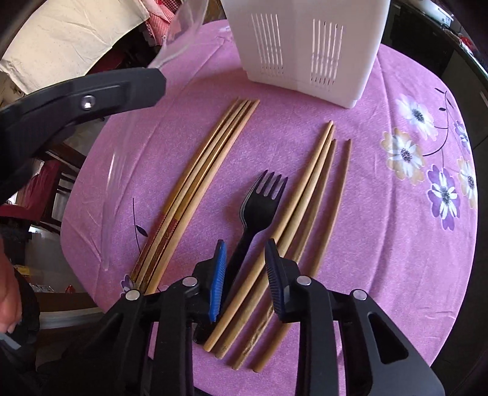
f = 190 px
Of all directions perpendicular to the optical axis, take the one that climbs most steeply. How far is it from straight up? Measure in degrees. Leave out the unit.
70

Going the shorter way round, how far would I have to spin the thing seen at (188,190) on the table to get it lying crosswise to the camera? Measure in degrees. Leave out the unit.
62

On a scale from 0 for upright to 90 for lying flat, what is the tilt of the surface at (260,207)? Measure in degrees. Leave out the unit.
86

